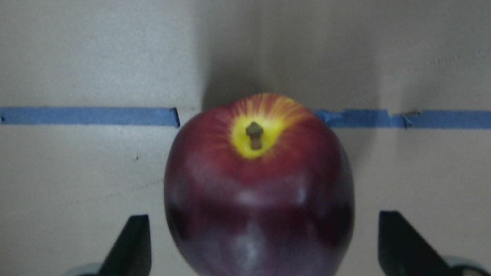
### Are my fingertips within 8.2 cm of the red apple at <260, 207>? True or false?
True.

